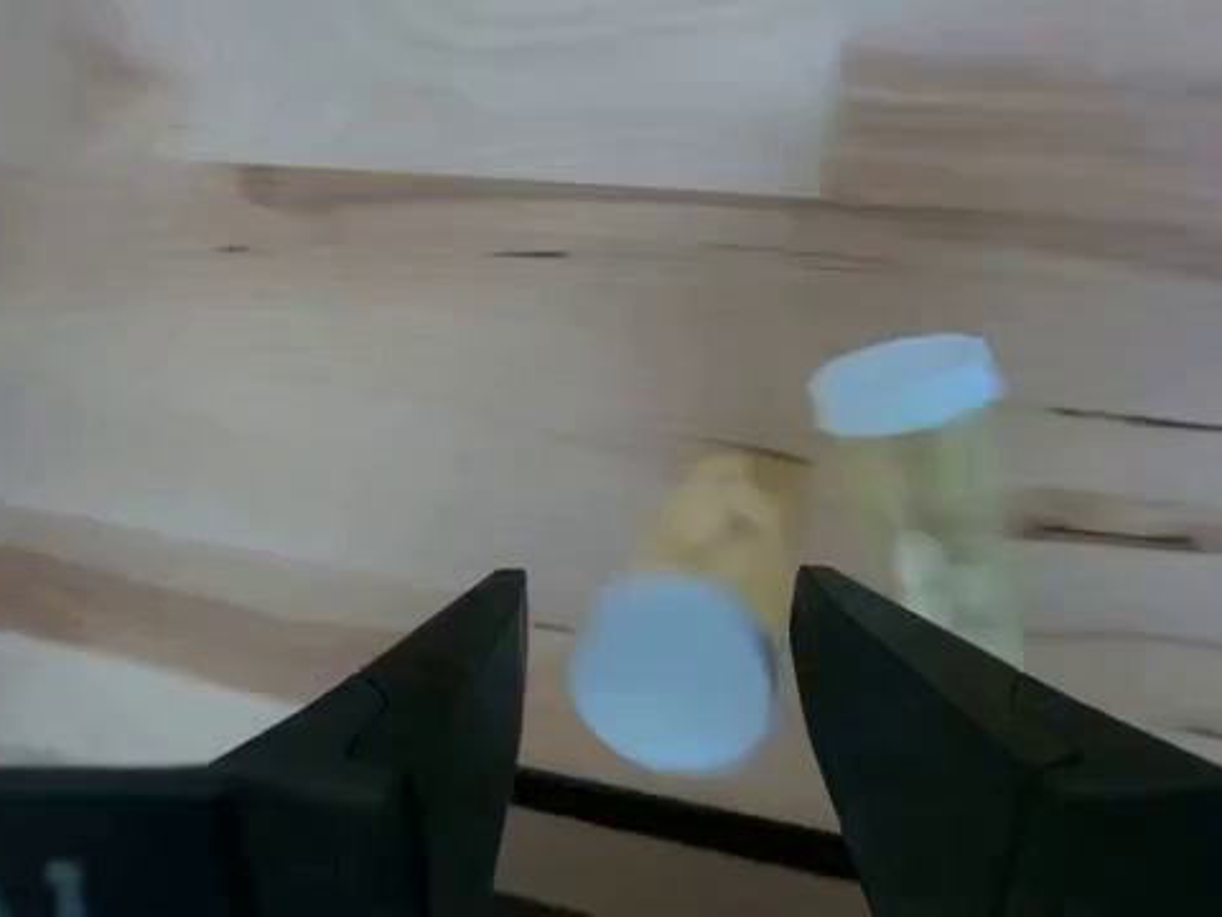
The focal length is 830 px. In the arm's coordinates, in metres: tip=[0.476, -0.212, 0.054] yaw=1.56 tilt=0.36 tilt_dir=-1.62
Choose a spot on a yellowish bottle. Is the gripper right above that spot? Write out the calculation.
Yellowish bottle: at (668, 673)
Going straight down, the gripper lands at: (661, 602)
Error right in the picture ≈ 0.002 m
Error up in the picture ≈ -0.007 m
Picture right, in the arm's axes = (cos(yaw), sin(yaw)) = (cos(1.56), sin(1.56)) = (0.011, 1.000)
Picture up, in the arm's axes = (-sin(yaw), cos(yaw)) = (-1.000, 0.011)
Move = error right · picture right + error up · picture up = 0.002 · (0.011, 1.000) + (-0.007) · (-1.000, 0.011) = (0.007, 0.002) m
New position = tip + move = (0.476, -0.212) + (0.007, 0.002) = (0.483, -0.210) m
Length of the move = √(0.007² + 0.002²) = 0.007 m
Lined up (within 0.02 m)? 0.007 < 0.02, so yes
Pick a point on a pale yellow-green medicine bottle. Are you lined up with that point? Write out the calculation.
Pale yellow-green medicine bottle: at (907, 396)
Going straight down, the gripper lands at: (661, 602)
Error right in the picture ≈ 0.028 m
Error up in the picture ≈ 0.017 m
Picture right, in the arm's axes = (cos(yaw), sin(yaw)) = (cos(1.56), sin(1.56)) = (0.011, 1.000)
Picture up, in the arm's axes = (-sin(yaw), cos(yaw)) = (-1.000, 0.011)
Move = error right · picture right + error up · picture up = 0.028 · (0.011, 1.000) + 0.017 · (-1.000, 0.011) = (-0.017, 0.028) m
New position = tip + move = (0.476, -0.212) + (-0.017, 0.028) = (0.459, -0.184) m
Length of the move = √((-0.017)² + 0.028²) = 0.033 m
Lined up (within 0.02 m)? 0.033 ≥ 0.02, so no
